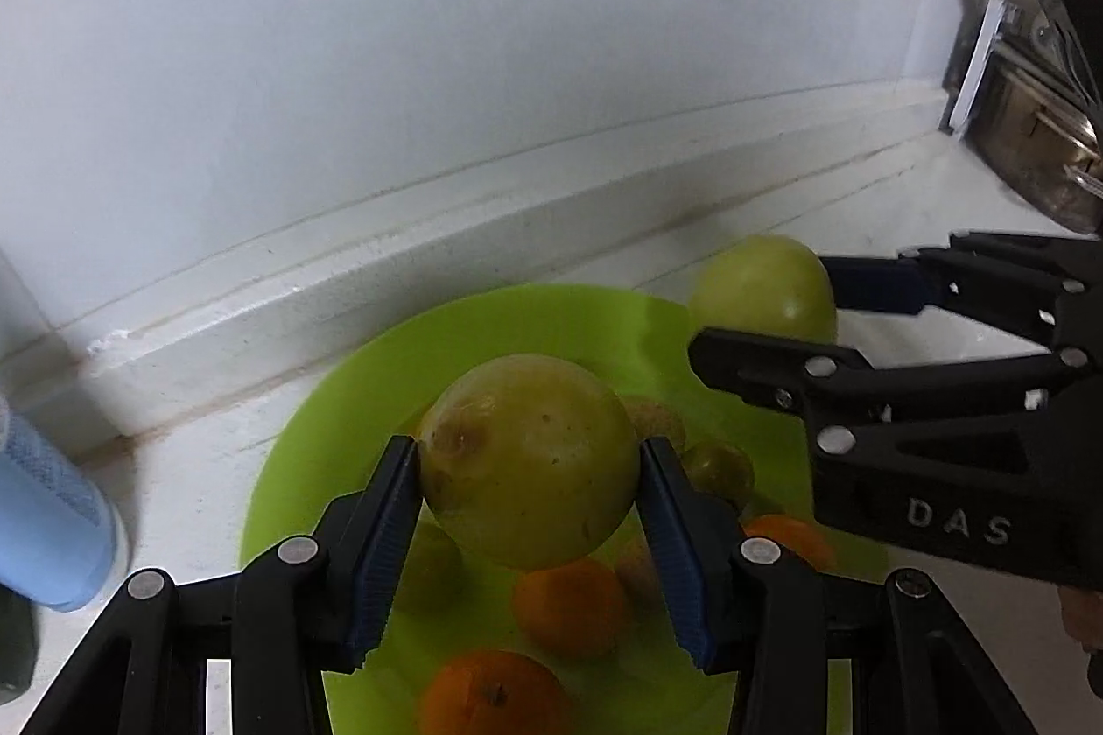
Compute the depth of the large yellow-green round fruit near (531,465) in camera coordinates. approximately 9.6 centimetres
Please work out how wide the large yellow-green round fruit near (531,465) is. approximately 4.4 centimetres
